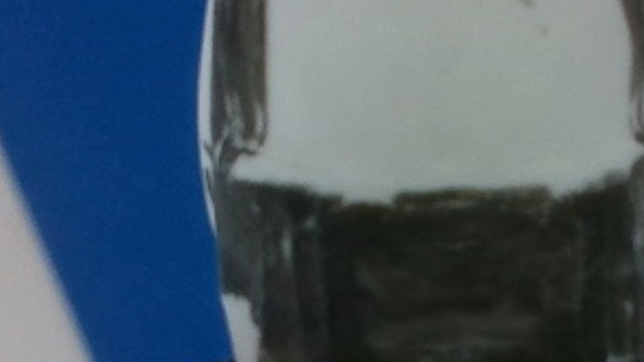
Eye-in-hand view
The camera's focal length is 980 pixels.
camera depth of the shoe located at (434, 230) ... 4 in.
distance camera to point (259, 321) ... 4 in.
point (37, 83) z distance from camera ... 7 in.
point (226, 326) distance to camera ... 8 in.
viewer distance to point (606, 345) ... 9 in.
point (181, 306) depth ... 8 in.
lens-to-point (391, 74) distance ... 4 in.
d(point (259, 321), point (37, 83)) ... 4 in.
